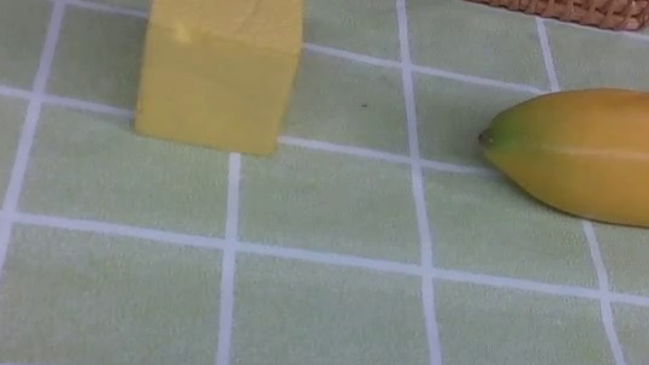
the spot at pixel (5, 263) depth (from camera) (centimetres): 23
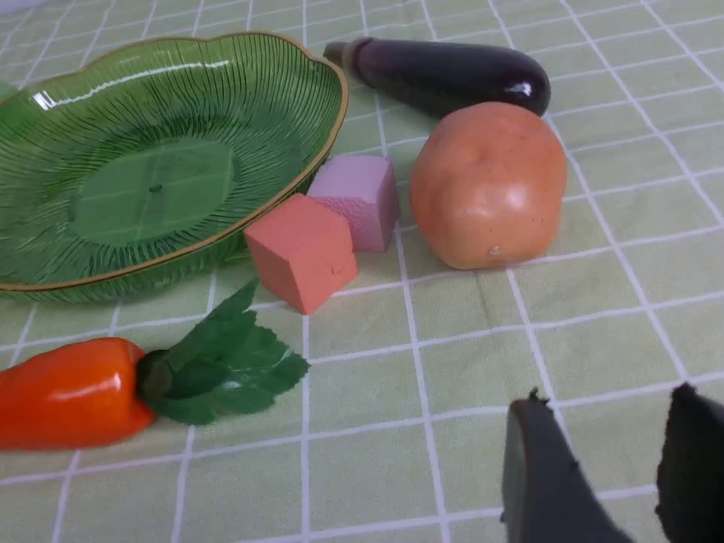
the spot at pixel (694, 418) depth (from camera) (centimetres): 10
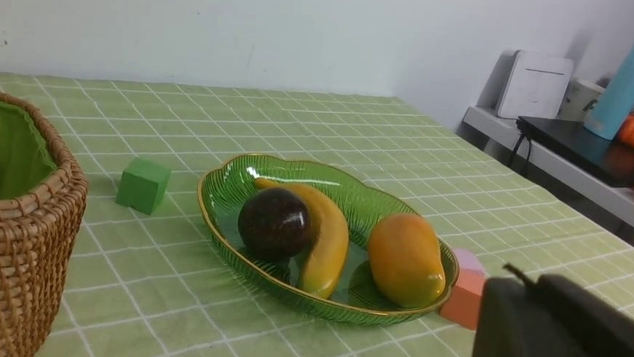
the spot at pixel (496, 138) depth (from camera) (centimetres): 145
